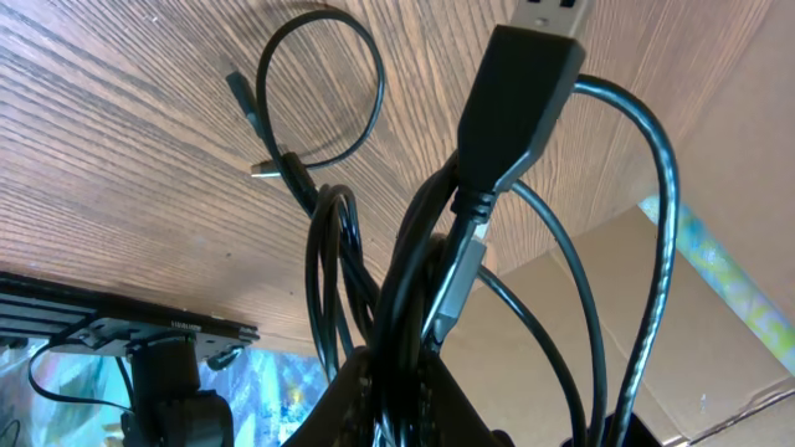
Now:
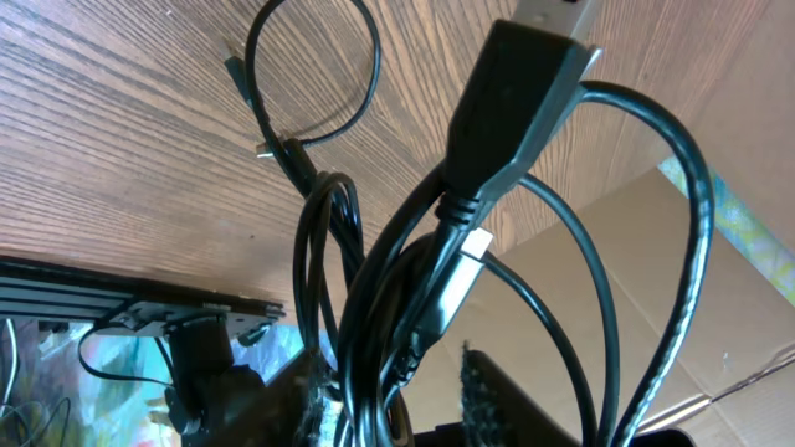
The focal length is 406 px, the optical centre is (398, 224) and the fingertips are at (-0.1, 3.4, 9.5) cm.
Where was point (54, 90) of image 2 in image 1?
[25, 89]
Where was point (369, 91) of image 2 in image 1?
[368, 119]
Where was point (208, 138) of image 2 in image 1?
[188, 150]
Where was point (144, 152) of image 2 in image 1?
[119, 160]
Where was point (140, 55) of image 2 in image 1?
[122, 60]
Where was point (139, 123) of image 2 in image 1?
[116, 130]
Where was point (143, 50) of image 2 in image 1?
[125, 55]
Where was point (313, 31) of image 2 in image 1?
[303, 49]
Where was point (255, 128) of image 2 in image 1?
[238, 143]
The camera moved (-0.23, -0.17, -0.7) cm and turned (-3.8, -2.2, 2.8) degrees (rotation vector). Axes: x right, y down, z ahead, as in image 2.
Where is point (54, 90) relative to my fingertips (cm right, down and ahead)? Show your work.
Same point in image 1: (25, 89)
Lens distortion: small
Without the rotation = (25, 89) rotated by (3.8, 2.2, -2.8) degrees = (38, 82)
Shift in x = 38 − 54 = -16 px
Pixels from centre = 38 − 398 = -360 px
Depth = (focal length × move right − pixels from centre × move ahead) ÷ shift = (406 × (-0.23) − (-360) × (-0.7)) ÷ (-16) = (-93.38 − 252) ÷ (-16) = -345.38 ÷ (-16) = 21.6 cm
Right of the camera ≈ -18.6 cm
Down from the camera ≈ -7.2 cm
Offset = (right, down, depth) − fingertips = (-18.6, -7.2, 21.6) − (-0.1, 3.4, 9.5) = (-18.5, -10.6, 12.1) cm
Between the fingers? no
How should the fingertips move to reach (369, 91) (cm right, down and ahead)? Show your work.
Same point in image 1: (368, 119)
Lens distortion: small
Without the rotation = (368, 119) rotated by (3.8, 2.2, -2.8) degrees = (377, 91)
Shift in x = 377 − 369 = 8 px, too small to triangulate
Estimated depth ≈ 30.8 cm
Right of the camera = (x − centre x) × depth ÷ focal length = (369 − 398) × 30.8 ÷ 406 = -2.2 cm
Down from the camera = (y − centre y) × depth ÷ focal length = (91 − 224) × 30.8 ÷ 406 = -10.1 cm
Offset = (right, down, depth) − fingertips = (-2.2, -10.1, 30.8) − (-0.1, 3.4, 9.5) = (-2.1, -13.5, 21.3) cm
Between the fingers? no
